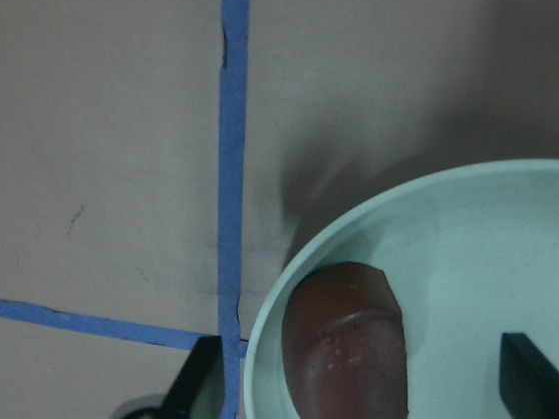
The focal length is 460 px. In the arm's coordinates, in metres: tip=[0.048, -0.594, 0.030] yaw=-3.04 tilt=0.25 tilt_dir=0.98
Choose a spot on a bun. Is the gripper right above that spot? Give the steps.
Bun: at (345, 335)
Going straight down, the gripper lands at: (358, 346)
Gap right in the image ≈ -0.003 m
Gap up in the image ≈ 0.013 m
Image right, in the arm's axes = (cos(yaw), sin(yaw)) = (cos(-3.04), sin(-3.04)) = (-0.995, -0.101)
Image up, in the arm's axes = (-sin(yaw), cos(yaw)) = (0.101, -0.995)
Move = gap right · image right + gap up · image up = -0.003 · (-0.995, -0.101) + 0.013 · (0.101, -0.995) = (0.004, -0.013) m
Goal = tip + move = (0.048, -0.594) + (0.004, -0.013) = (0.052, -0.607) m
Length of the move = √(0.004² + (-0.013)²) = 0.014 m
Lined up (within 0.02 m)? 0.014 < 0.02, so yes
